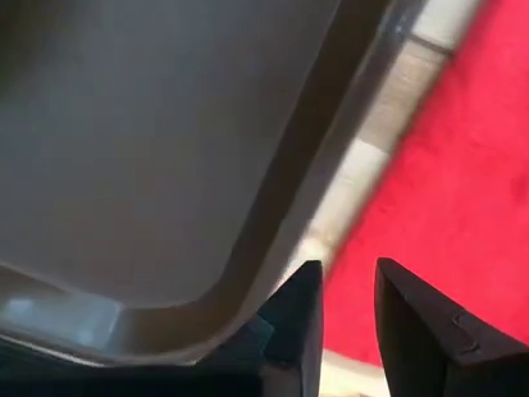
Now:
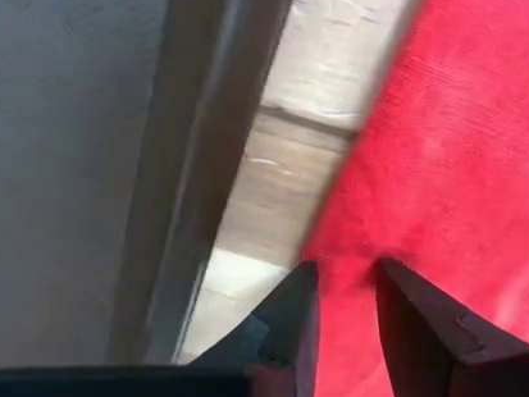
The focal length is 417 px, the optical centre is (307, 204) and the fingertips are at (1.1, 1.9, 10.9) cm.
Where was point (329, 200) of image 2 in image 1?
[430, 100]
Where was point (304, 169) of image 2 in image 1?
[415, 77]
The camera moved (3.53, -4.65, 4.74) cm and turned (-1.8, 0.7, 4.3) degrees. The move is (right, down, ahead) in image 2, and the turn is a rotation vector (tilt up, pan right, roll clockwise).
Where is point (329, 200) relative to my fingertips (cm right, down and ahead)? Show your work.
Match in image 1: (430, 100)
Lens distortion: small
Corrected for the turn = (430, 100) rotated by (1.8, -0.7, -4.3) degrees = (417, 78)
Shift in y = 78 − 200 = -122 px
Pixels from centre = 78 − 204 = -126 px
Depth = (focal length × move down − pixels from centre × move ahead) / shift = (417 × (-4.65) − (-126) × 4.74) / (-122) = (-1939.05 − (-597.24)) / (-122) = -1341.81 / (-122) = 11.0 cm
Right of the camera = (x − centre x) × depth / focal length = (329 − 307) × 11.0 / 417 = 0.6 cm
Down from the camera = (y − centre y) × depth / focal length = (200 − 204) × 11.0 / 417 = -0.1 cm
From the fingertips = (right, down, depth) − fingertips = (0.6, -0.1, 11.0) − (1.1, 1.9, 10.9) = (-0.5, -2.0, 0.1) cm
Is that point where the fingertips would close? maybe
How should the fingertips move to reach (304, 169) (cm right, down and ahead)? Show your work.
Match in image 1: (415, 77)
Lens distortion: small
Corrected for the turn = (415, 77) rotated by (1.8, -0.7, -4.3) degrees = (400, 55)
Shift in y = 55 − 169 = -114 px
Pixels from centre = 55 − 204 = -149 px
Depth = (focal length × move down − pixels from centre × move ahead) / shift = (417 × (-4.65) − (-149) × 4.74) / (-114) = (-1939.05 − (-706.26)) / (-114) = -1232.79 / (-114) = 10.8 cm
Right of the camera = (x − centre x) × depth / focal length = (304 − 307) × 10.8 / 417 = -0.1 cm
Down from the camera = (y − centre y) × depth / focal length = (169 − 204) × 10.8 / 417 = -0.9 cm
From the fingertips = (right, down, depth) − fingertips = (-0.1, -0.9, 10.8) − (1.1, 1.9, 10.9) = (-1.2, -2.8, -0.1) cm
Is that point where the fingertips would close? no
